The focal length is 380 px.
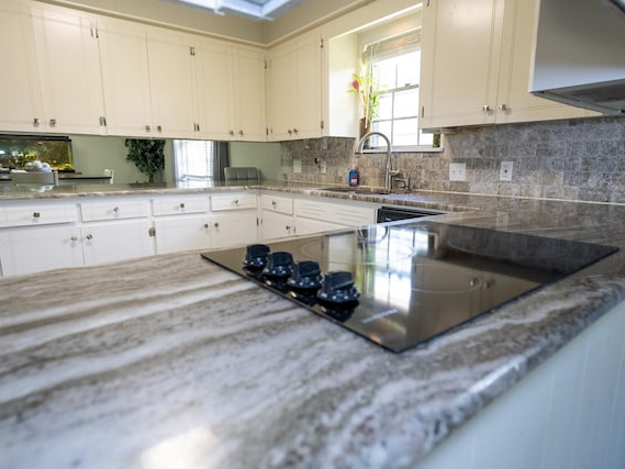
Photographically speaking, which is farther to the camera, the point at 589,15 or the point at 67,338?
the point at 589,15

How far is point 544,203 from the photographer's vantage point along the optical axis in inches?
72.9

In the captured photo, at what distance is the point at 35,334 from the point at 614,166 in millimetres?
2304

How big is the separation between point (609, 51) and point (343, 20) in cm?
226

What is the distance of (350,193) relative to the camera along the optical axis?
2.50 m

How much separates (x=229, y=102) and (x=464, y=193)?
2438 millimetres

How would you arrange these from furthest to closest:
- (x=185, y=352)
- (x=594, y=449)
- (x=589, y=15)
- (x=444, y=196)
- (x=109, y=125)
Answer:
(x=109, y=125), (x=444, y=196), (x=589, y=15), (x=594, y=449), (x=185, y=352)

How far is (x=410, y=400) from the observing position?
1.07ft

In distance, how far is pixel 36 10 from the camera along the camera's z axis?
9.22 feet

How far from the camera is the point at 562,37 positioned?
3.83 ft

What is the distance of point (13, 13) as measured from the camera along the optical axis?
2.74m

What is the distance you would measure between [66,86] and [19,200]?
1056mm

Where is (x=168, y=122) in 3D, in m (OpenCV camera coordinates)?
(-1.28, -1.00, 3.43)

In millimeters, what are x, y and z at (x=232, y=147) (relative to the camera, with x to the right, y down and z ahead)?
(-1050, -1144, 5023)

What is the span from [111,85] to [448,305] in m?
3.44

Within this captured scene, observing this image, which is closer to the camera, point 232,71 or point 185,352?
point 185,352

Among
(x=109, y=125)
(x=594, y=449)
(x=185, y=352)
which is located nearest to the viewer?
(x=185, y=352)

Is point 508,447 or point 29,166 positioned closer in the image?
point 508,447

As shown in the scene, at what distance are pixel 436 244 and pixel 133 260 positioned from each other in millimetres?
696

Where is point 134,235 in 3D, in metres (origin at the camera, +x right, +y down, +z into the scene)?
(-1.35, 0.01, 2.92)

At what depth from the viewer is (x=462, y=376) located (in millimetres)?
358

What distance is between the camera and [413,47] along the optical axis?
9.34 ft

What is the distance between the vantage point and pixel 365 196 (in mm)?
2352
